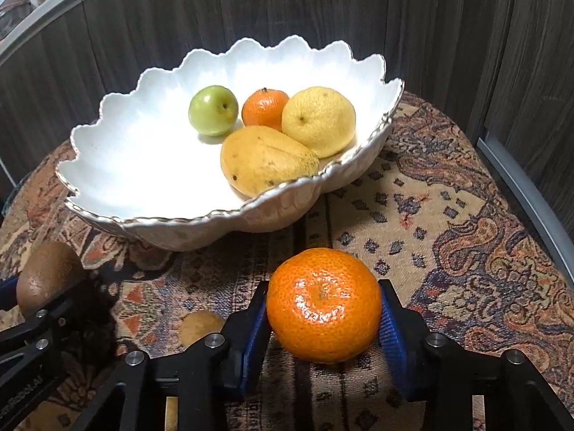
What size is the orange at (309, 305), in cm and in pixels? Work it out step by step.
True span ≈ 4.1 cm
Endpoints: (266, 305), (381, 305)
Span in the image = 381 - 266 = 115 px
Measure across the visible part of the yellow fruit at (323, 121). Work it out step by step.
True span ≈ 5.2 cm
Endpoints: (291, 98), (351, 141)
Span in the image = √((351 - 291)² + (141 - 98)²) = 74 px
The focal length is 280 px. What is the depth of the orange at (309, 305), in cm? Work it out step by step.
Distance from the camera = focal length · true span / span in the image = 280 · 4.1 / 115 = 10.0 cm
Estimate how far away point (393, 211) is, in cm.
18.7
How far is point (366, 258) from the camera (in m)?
0.163
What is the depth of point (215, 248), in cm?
16.9
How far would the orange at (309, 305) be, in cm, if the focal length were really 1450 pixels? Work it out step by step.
Distance from the camera = focal length · true span / span in the image = 1450 · 4.1 / 115 = 51.7 cm
